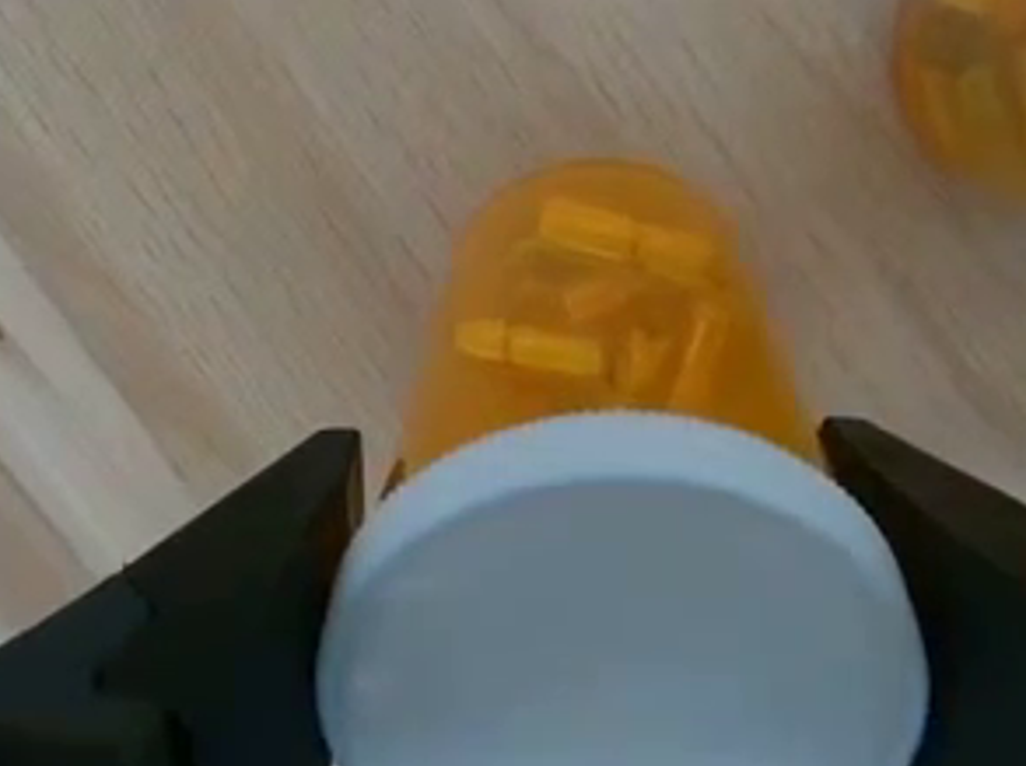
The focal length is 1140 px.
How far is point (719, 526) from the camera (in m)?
0.080
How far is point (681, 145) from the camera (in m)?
0.145
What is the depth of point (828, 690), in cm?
8.3
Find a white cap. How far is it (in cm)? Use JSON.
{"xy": [625, 655], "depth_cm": 8.5}
